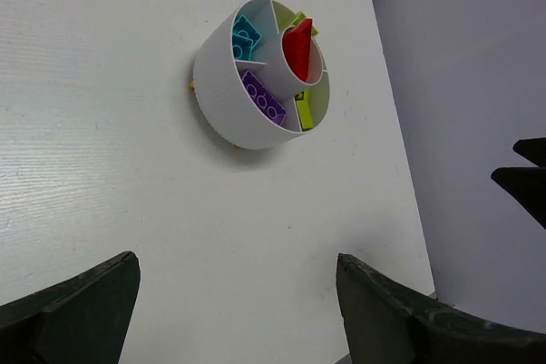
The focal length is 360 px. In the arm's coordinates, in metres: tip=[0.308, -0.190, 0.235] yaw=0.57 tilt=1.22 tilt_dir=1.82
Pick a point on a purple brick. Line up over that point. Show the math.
Purple brick: at (265, 100)
Spot straight below the gripper: (82, 281)
Error right in the picture ≈ 0.137 m
Error up in the picture ≈ 0.188 m
Picture right, in the arm's axes = (cos(yaw), sin(yaw)) = (cos(0.57), sin(0.57)) = (0.842, 0.540)
Picture up, in the arm's axes = (-sin(yaw), cos(yaw)) = (-0.540, 0.842)
Move = error right × picture right + error up × picture up = 0.137 × (0.842, 0.540) + 0.188 × (-0.540, 0.842) = (0.014, 0.232) m
New position = tip + move = (0.308, -0.190) + (0.014, 0.232) = (0.322, 0.042) m
Length of the move = √(0.014² + 0.232²) = 0.232 m
Lined up before the move (within 0.02 m)? 0.232 ≥ 0.02, so no
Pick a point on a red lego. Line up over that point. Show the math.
Red lego: at (297, 41)
Spot straight below the gripper: (82, 281)
Error right in the picture ≈ 0.135 m
Error up in the picture ≈ 0.229 m
Picture right, in the arm's axes = (cos(yaw), sin(yaw)) = (cos(0.57), sin(0.57)) = (0.842, 0.540)
Picture up, in the arm's axes = (-sin(yaw), cos(yaw)) = (-0.540, 0.842)
Move = error right × picture right + error up × picture up = 0.135 × (0.842, 0.540) + 0.229 × (-0.540, 0.842) = (-0.010, 0.266) m
New position = tip + move = (0.308, -0.190) + (-0.010, 0.266) = (0.298, 0.076) m
Length of the move = √((-0.010)² + 0.266²) = 0.266 m
Lined up before the move (within 0.02 m)? 0.266 ≥ 0.02, so no
